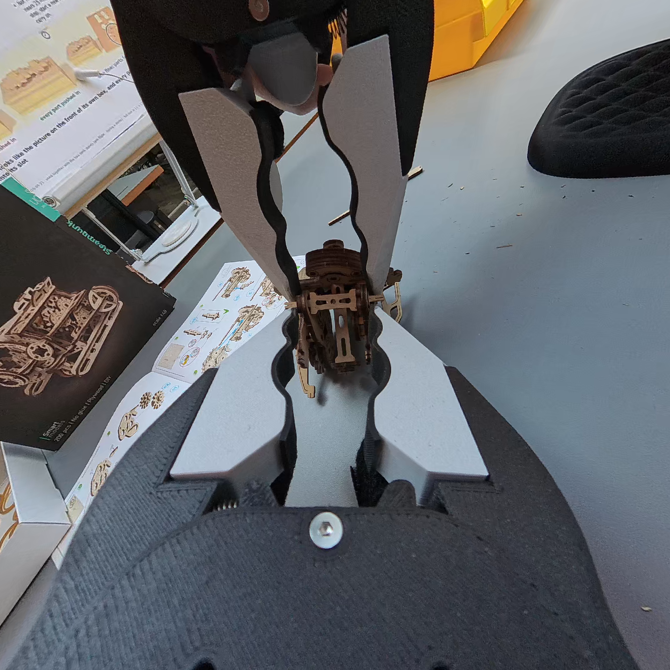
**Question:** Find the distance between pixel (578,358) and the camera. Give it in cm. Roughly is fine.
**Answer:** Roughly 13cm from the viewpoint.

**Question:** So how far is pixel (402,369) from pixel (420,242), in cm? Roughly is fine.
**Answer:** It comes to 16cm.

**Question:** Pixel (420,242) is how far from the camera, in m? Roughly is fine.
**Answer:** 0.22m.

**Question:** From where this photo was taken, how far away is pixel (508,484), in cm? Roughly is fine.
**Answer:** 6cm from the camera.

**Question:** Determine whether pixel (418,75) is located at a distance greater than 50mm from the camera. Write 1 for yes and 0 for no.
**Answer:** 1

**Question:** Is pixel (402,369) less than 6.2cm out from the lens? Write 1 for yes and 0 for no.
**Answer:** 0

